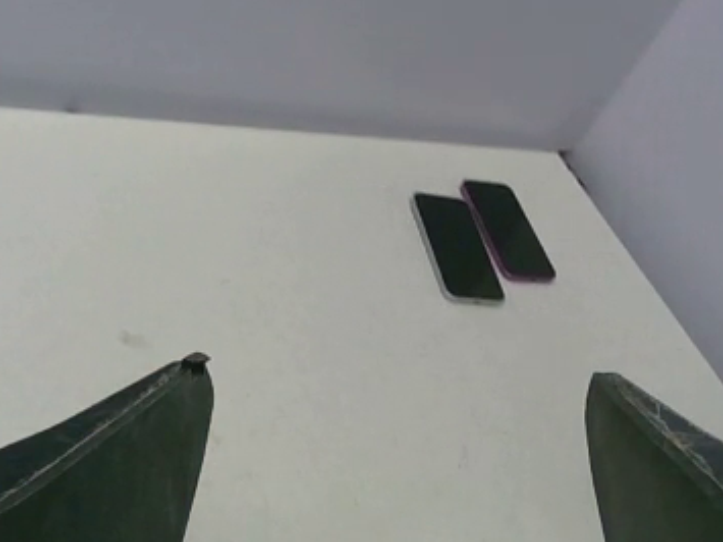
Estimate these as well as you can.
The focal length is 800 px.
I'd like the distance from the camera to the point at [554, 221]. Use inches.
37.0
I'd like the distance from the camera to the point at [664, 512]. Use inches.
3.9
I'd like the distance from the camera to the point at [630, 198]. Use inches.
39.8
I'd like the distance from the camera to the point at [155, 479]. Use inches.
4.9
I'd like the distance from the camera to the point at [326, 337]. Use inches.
26.6
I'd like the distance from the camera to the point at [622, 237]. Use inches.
40.3
